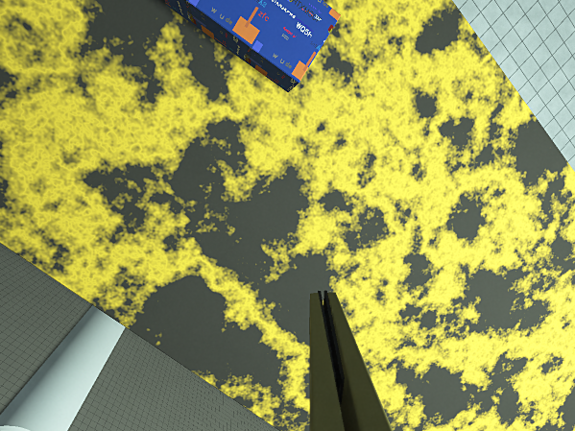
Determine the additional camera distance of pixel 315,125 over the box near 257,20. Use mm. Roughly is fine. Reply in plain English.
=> About 85 mm.
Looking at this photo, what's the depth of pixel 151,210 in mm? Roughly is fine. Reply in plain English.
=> Roughly 351 mm.
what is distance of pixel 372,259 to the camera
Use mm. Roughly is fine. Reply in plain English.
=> Approximately 413 mm.
